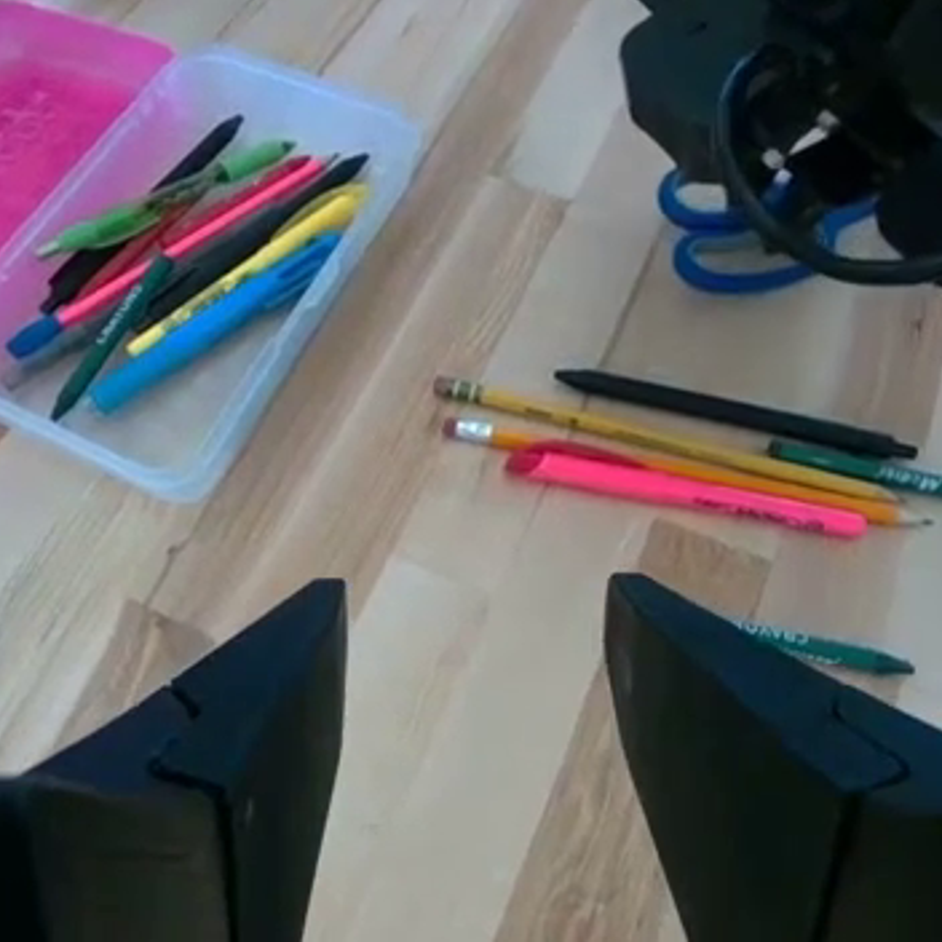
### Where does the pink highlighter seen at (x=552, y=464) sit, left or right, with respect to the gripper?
right

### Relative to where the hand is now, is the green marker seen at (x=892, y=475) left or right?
right

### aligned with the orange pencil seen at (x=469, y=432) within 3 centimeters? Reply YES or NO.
NO

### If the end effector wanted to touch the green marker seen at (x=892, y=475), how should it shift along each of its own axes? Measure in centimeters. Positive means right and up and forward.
[18.2, -6.3, 22.3]

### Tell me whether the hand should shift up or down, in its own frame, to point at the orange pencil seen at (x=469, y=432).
down

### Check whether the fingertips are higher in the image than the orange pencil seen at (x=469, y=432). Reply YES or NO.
NO

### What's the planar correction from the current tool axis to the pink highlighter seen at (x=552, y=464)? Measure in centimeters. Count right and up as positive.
[4.8, -6.0]

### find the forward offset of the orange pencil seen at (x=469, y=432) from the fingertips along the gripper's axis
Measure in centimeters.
24.7

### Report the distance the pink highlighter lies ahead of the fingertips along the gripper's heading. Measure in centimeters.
22.8

